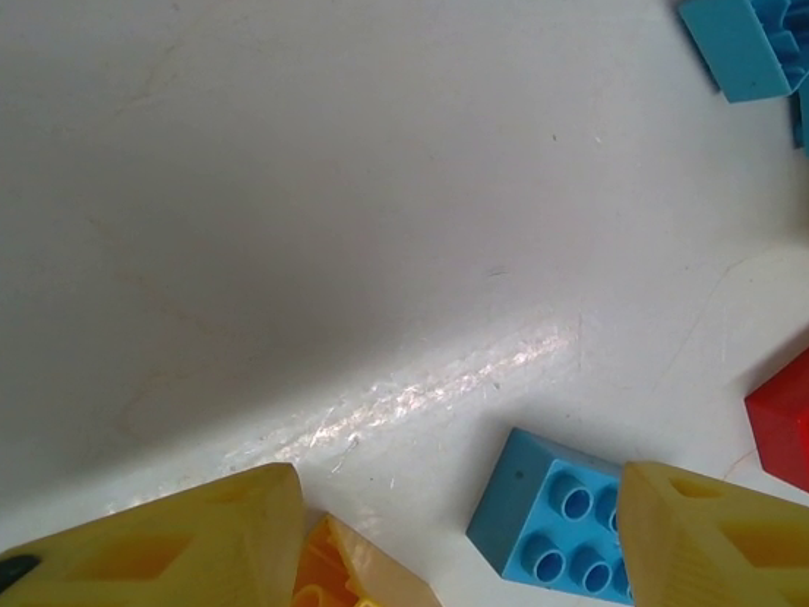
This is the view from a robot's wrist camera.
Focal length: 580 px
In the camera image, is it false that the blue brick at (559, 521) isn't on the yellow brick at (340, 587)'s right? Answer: Yes
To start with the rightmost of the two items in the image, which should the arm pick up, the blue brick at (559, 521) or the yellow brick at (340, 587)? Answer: The blue brick
